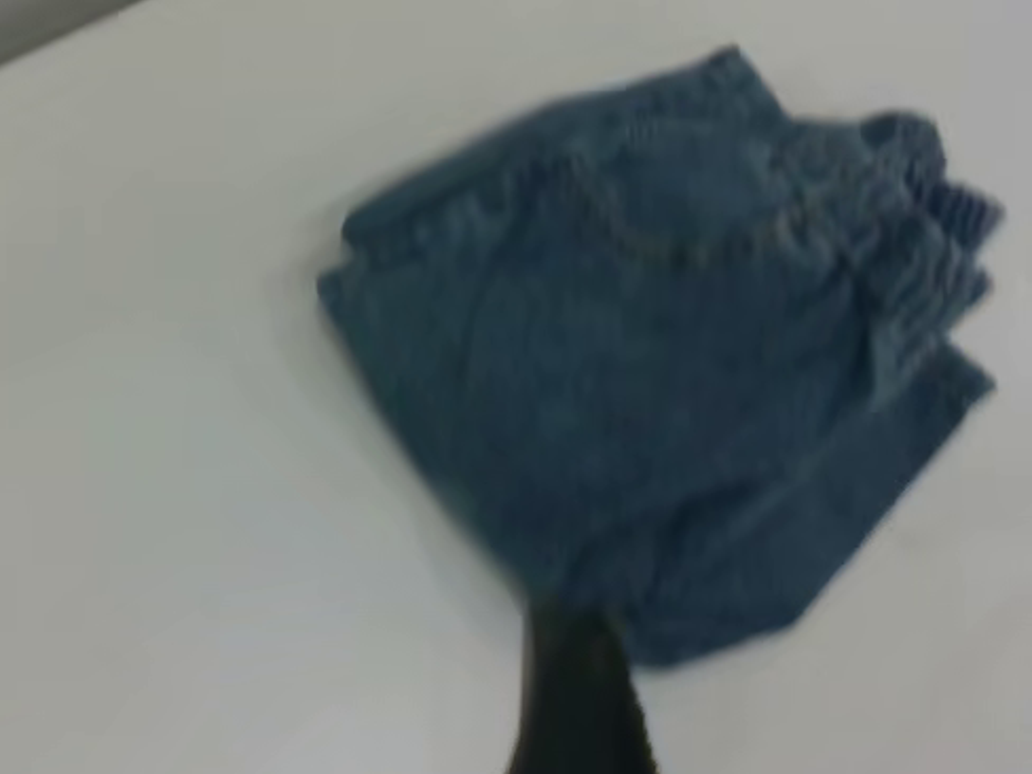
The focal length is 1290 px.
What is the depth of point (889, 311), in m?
0.56
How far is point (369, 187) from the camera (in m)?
0.65
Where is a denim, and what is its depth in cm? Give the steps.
Position in the image: (658, 311)
Edges: (441, 496), (952, 184)
Size in the image = √((952 - 441)² + (496 - 184)²) = 599 px
Actual size ≈ 28.8 cm
Depth = focal length · actual size / size in the image = 1290 · 28.8 / 599 = 62.0 cm
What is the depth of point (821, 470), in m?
0.58
